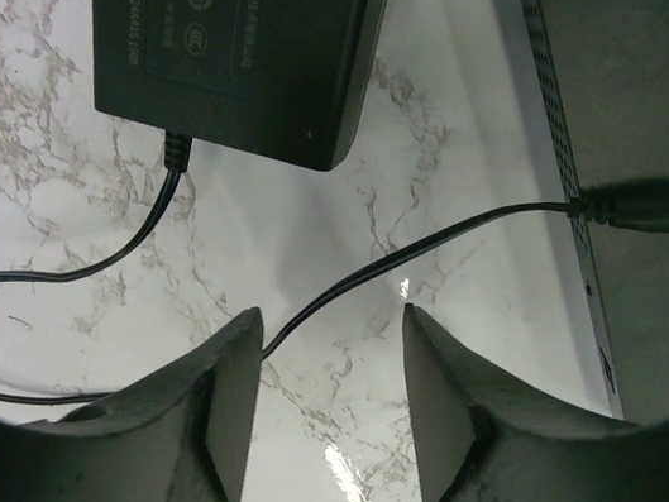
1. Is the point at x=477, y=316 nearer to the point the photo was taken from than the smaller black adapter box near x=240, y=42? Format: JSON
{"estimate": false}
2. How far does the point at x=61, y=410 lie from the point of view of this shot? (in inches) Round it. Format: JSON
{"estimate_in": 9}
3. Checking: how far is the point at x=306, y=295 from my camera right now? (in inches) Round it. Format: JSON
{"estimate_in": 7}
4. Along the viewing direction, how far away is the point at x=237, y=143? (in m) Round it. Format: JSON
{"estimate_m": 0.11}
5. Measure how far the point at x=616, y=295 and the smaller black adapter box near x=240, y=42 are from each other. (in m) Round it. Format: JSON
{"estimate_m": 0.10}
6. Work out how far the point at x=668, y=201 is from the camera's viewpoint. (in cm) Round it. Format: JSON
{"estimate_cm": 10}
